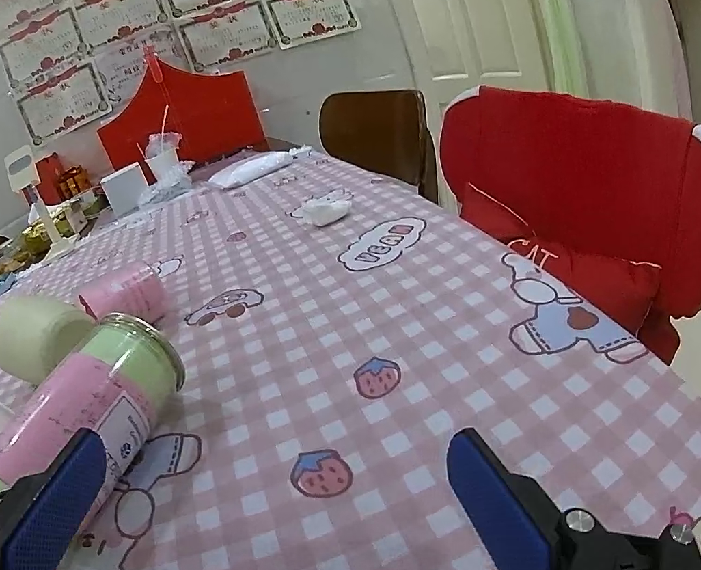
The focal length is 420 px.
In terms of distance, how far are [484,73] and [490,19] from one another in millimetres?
306

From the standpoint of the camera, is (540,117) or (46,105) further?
(46,105)

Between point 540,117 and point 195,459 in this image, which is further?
point 540,117

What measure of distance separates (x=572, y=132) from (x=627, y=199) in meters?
0.102

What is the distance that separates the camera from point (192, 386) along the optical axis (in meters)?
0.257

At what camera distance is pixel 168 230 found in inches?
22.80

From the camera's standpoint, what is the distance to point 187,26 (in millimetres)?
1016

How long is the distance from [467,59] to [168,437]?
89.79 inches

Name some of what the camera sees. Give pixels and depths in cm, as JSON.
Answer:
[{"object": "red-covered chair", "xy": [585, 197], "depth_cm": 43.2}, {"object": "pink checked tablecloth", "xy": [414, 415], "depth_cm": 20.3}]

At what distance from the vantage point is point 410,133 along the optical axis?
68.8 cm

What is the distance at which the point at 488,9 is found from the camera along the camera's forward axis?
1.701 metres

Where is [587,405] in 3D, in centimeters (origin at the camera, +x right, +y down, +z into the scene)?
(12.0, 5.5, 17.9)

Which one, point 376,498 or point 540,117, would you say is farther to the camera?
point 540,117

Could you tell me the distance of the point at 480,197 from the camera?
0.589m

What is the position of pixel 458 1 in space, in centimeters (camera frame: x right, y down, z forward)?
(62.0, -144.8, 176.5)

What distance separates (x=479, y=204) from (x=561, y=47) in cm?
158.1

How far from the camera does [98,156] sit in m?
1.066

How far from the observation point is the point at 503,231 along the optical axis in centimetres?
55.1
